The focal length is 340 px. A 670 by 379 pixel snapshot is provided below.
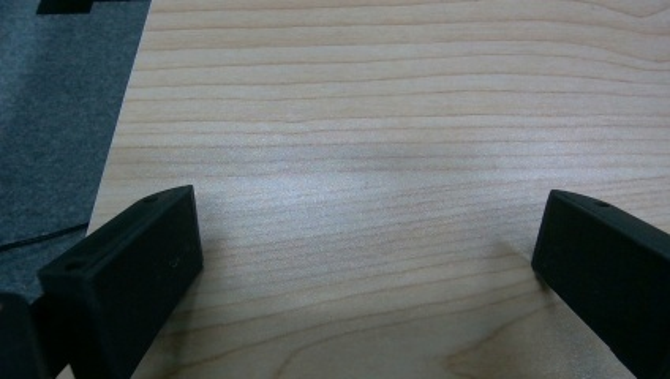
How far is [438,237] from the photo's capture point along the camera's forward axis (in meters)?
0.102

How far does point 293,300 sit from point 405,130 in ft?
0.217

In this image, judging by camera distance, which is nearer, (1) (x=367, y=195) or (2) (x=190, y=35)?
(1) (x=367, y=195)

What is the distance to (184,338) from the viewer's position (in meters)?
0.092

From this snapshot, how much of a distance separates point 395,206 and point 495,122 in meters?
0.048

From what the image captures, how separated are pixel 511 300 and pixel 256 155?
0.289ft

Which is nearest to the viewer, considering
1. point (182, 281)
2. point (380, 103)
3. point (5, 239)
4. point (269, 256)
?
point (182, 281)

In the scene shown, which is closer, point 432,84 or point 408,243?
point 408,243

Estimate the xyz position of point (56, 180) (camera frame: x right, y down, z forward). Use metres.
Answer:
(-0.606, -0.020, 0.738)

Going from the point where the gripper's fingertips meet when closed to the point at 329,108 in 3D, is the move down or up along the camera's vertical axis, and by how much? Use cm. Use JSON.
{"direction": "up", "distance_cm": 3.6}

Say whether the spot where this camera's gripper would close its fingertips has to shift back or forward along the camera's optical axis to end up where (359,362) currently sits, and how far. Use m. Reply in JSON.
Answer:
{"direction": "back", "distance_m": 0.025}

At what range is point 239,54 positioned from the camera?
5.20 inches

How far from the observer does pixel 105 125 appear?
790mm

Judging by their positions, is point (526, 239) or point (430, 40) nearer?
point (526, 239)

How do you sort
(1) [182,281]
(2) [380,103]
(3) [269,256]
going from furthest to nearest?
(2) [380,103] > (3) [269,256] > (1) [182,281]

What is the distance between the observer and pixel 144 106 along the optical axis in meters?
0.123

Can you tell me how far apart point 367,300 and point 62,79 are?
3.478 feet

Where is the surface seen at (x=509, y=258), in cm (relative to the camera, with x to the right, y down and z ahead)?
(5.1, 2.0, 9.9)

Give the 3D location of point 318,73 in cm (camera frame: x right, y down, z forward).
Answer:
(-0.6, -4.3, 12.7)

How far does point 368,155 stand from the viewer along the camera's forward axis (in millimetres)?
113

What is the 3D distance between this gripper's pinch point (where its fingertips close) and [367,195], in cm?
0.8

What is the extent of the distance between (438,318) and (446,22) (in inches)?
4.43

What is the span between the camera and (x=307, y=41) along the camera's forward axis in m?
0.134

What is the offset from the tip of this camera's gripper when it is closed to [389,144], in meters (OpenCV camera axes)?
(0.009, -0.023, 0.001)

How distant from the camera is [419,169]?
11.1 cm

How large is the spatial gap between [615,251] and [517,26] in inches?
4.33

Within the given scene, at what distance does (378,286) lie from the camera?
0.096 meters
